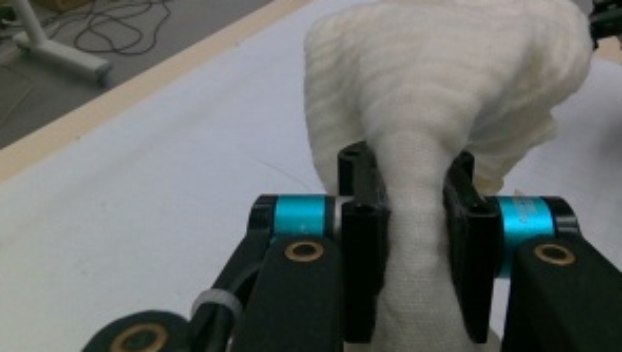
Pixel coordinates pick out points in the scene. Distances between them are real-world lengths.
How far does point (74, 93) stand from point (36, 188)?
1.444 m

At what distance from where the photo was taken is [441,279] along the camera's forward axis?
0.083 metres

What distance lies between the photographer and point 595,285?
5.9cm

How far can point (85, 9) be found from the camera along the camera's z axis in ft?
7.142

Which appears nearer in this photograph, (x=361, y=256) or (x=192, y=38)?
(x=361, y=256)

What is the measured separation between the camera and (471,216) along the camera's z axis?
0.076 metres

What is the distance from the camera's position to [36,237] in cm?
35.3

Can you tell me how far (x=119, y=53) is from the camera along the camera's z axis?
1857 millimetres

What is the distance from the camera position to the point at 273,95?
0.459 m

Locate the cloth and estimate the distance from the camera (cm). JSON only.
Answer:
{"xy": [448, 85], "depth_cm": 9.8}

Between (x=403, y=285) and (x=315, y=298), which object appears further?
(x=403, y=285)

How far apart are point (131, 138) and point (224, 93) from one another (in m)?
0.097

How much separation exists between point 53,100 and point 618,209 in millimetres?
1751

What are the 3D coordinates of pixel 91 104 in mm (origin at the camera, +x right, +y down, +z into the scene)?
(-223, -74, 489)

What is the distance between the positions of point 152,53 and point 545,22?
74.85 inches

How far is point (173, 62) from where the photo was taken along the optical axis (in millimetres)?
530

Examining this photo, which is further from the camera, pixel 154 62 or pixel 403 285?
pixel 154 62

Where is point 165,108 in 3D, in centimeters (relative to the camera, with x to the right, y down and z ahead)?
(-13.9, -6.6, 45.6)
